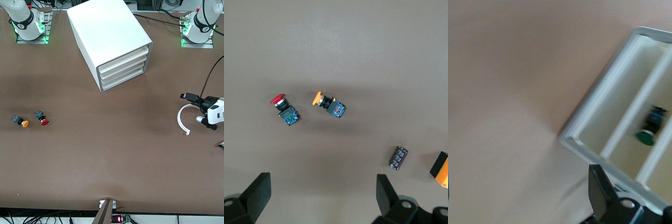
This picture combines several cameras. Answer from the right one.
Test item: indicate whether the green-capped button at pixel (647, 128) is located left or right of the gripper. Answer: Right
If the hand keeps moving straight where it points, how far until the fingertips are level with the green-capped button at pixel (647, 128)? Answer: 30.9 centimetres
